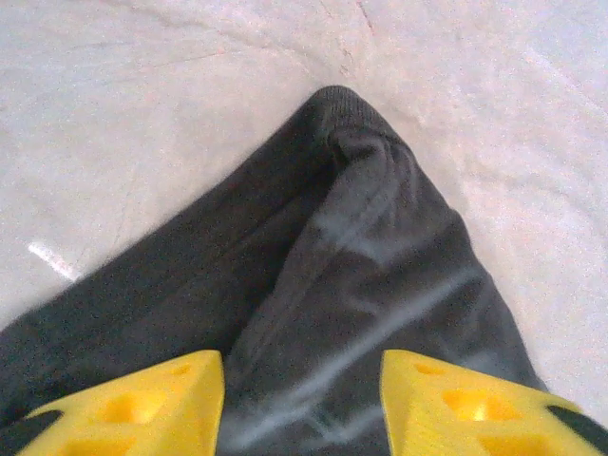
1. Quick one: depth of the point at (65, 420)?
2.4 inches.
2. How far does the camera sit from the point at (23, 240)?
5.6 inches.
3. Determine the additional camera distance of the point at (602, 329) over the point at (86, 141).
3.1 inches.
